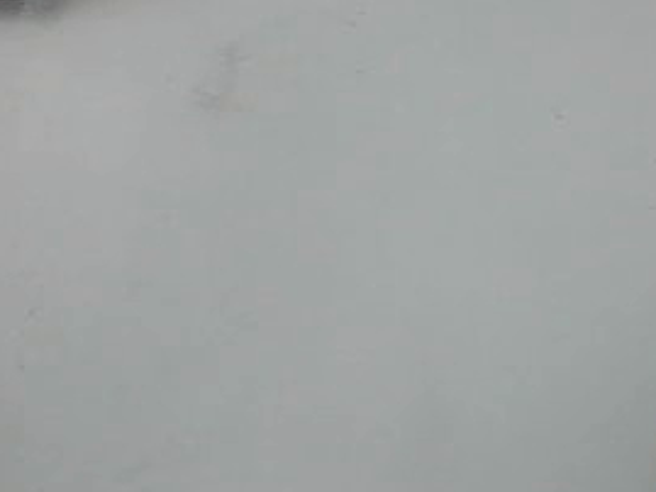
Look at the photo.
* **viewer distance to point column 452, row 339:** 43.4 centimetres
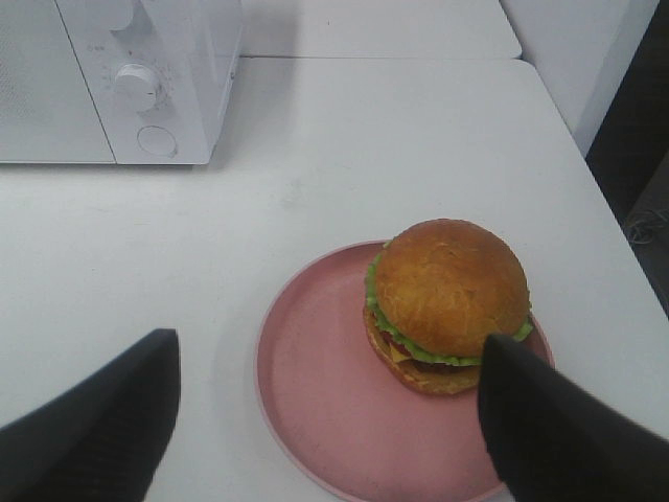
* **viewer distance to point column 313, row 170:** 53.6 centimetres
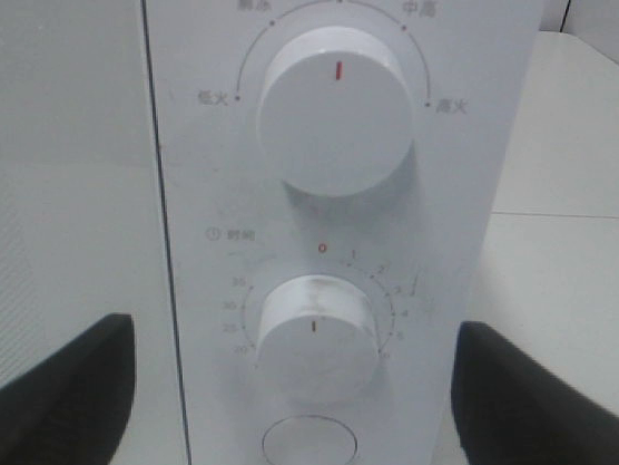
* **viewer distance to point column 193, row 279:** 17.2 centimetres
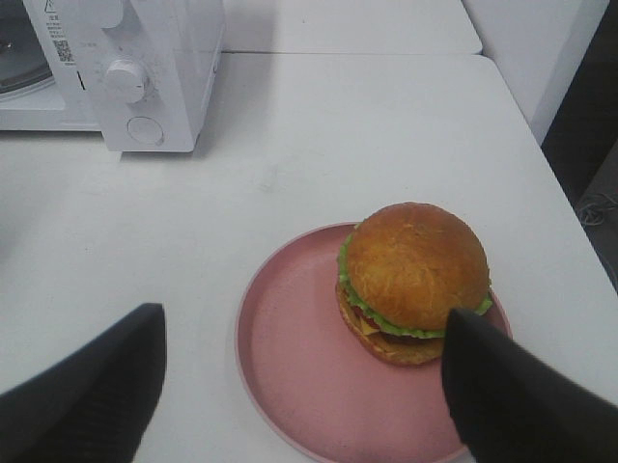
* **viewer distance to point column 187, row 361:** 37.5 centimetres
